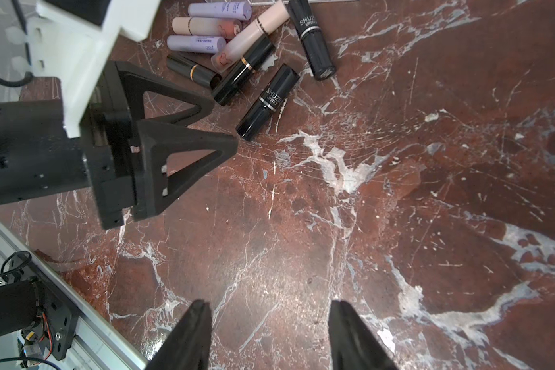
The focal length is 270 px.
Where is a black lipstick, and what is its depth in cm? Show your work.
Pixel: (270, 101)
Edges: (243, 137), (293, 70)
Span in the image = sqrt((293 - 243)^2 + (137 - 70)^2) = 84 px
True span ≈ 7.6 cm
Distance from the camera = focal length * true span / span in the image = 270 * 7.6 / 84 = 24.4 cm
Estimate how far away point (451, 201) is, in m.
0.19
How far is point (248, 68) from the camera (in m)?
0.27
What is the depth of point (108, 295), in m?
0.35
